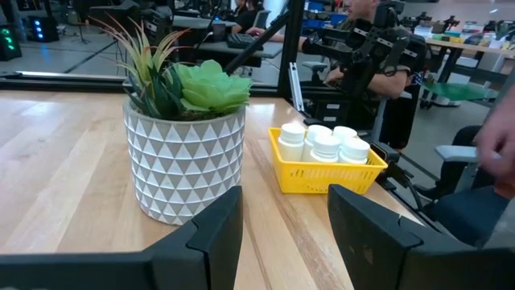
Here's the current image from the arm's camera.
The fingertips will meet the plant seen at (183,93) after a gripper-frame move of 8.1 cm left, 2.1 cm up and 14.5 cm forward.
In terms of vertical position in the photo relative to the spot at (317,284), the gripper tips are further up.
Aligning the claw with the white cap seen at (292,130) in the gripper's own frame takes 3.7 cm right and 5.2 cm down.
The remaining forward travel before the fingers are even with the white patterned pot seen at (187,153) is 13.4 cm.
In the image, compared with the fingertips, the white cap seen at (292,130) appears higher.
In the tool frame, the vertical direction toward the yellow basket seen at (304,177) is down.
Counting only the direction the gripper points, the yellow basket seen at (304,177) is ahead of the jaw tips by 22.1 cm.
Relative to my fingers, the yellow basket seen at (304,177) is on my right.
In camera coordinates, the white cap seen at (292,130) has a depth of 38.7 cm.
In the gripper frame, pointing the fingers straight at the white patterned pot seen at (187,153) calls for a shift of 7.9 cm left and 3.4 cm down.
